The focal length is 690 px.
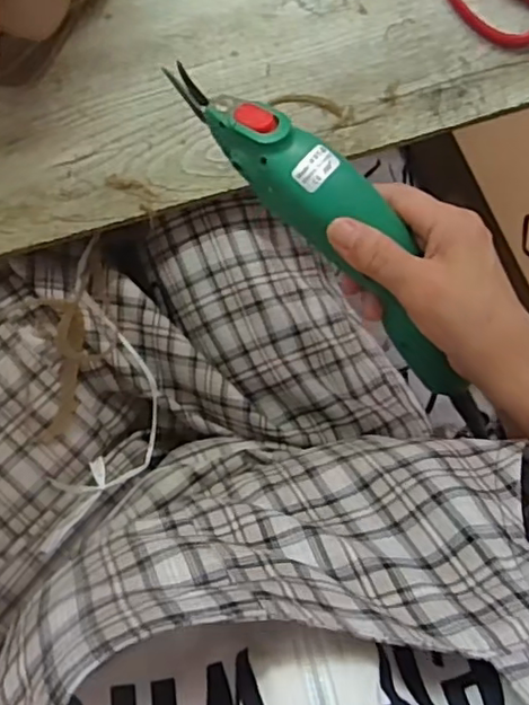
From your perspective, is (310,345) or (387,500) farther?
(310,345)

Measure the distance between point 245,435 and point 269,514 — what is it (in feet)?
0.62

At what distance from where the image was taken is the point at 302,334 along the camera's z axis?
49.5 cm

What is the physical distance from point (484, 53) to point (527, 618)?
0.39m

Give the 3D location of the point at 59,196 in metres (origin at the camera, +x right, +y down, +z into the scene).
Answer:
(-0.131, -0.100, 0.450)

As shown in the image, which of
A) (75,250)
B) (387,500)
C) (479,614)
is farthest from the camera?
(75,250)

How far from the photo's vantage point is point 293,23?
0.47 m

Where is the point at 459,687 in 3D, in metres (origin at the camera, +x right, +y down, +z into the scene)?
(0.070, 0.120, 0.245)

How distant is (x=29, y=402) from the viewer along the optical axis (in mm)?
470

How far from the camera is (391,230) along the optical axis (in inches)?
14.58

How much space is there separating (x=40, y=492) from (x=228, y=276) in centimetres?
19.3

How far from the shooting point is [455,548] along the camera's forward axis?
0.920ft

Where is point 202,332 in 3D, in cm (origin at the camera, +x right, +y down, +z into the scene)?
(-4.3, -1.4, 49.2)

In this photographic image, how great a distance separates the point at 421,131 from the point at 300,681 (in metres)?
0.38

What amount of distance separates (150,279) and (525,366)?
275 mm

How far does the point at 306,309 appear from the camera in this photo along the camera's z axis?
1.669 ft

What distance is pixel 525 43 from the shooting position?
0.48 meters

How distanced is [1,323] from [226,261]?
0.16 m

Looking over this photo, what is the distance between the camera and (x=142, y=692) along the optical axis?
0.25 metres

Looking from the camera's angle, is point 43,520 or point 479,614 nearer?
point 479,614

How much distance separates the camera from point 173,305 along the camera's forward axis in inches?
19.72

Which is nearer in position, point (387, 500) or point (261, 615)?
point (261, 615)

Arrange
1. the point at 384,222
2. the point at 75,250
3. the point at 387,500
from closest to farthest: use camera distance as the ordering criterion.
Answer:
1. the point at 387,500
2. the point at 384,222
3. the point at 75,250
